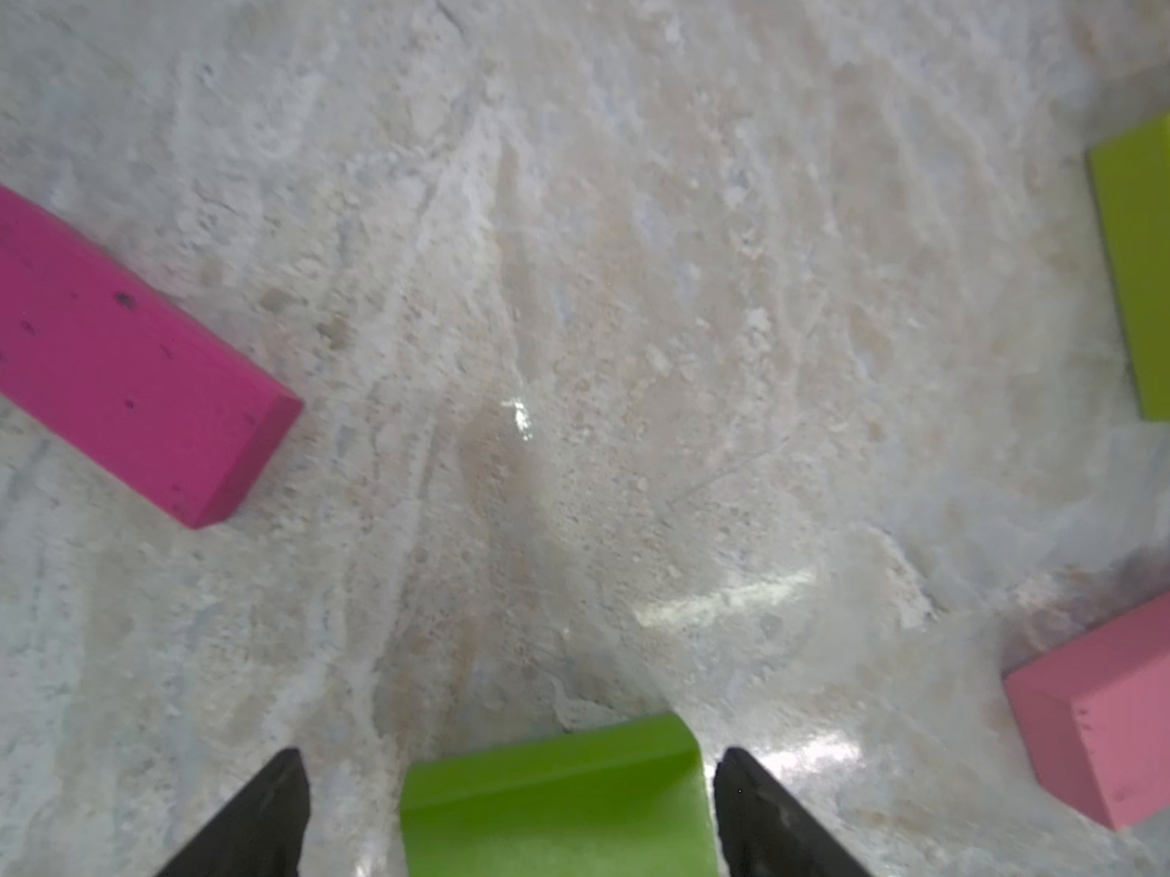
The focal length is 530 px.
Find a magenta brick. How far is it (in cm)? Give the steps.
Location: (32, 309)
Endpoints: (52, 429), (152, 290)
Size in pixels = sqrt((152 - 52)^2 + (429 - 290)^2) = 171 px
Physical size: about 2.9 cm
Depth = focal length * physical size / size in pixels = 530 * 2.9 / 171 = 9.0 cm
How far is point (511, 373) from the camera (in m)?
0.113
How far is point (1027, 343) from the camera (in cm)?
12.0
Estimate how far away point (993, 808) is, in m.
0.125
